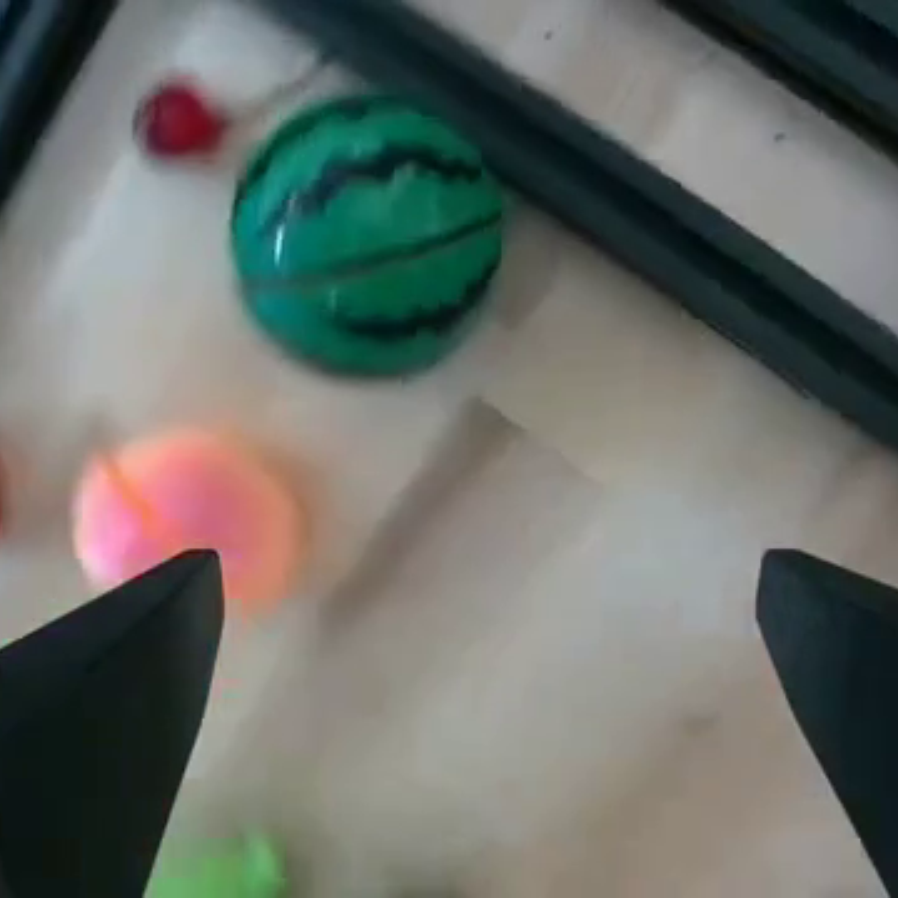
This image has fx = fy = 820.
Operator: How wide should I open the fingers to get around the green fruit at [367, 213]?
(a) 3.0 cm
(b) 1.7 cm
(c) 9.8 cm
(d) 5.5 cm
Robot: (d)
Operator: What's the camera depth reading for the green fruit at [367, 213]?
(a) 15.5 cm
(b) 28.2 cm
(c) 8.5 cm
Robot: (a)
